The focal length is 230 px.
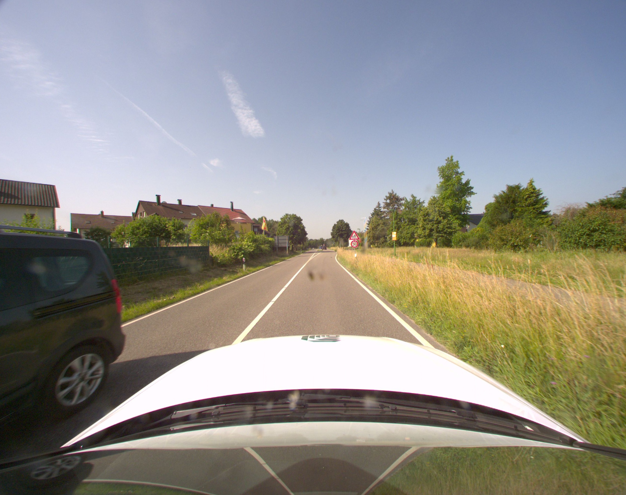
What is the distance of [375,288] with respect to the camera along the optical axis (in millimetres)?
8159

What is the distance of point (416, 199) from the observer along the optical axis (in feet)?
168

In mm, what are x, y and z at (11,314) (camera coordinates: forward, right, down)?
(1892, -2469, 541)

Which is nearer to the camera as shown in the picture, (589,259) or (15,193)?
(589,259)

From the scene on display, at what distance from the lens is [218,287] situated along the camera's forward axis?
9.98m

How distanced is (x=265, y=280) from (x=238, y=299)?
391 cm

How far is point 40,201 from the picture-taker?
29.2 metres

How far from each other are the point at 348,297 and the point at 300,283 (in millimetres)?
3227

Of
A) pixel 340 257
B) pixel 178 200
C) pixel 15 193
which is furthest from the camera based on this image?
pixel 178 200

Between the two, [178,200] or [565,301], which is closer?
[565,301]

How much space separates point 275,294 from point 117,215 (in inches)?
2847

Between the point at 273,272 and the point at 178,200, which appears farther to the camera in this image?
the point at 178,200

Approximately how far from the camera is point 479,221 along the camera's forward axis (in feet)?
162

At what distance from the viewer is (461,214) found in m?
44.7

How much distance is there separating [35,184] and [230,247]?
114ft

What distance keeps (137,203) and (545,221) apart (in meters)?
64.3

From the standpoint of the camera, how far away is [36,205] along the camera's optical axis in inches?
1118

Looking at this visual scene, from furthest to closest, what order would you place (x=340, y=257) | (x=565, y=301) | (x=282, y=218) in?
(x=282, y=218)
(x=340, y=257)
(x=565, y=301)

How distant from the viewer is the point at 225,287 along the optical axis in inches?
392

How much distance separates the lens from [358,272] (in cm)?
1198

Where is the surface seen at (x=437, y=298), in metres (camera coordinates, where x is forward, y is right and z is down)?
(4.34, 2.23, 0.96)

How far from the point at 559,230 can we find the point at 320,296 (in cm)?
1689

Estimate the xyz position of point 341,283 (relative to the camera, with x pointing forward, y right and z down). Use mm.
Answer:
(9445, 982, 1504)
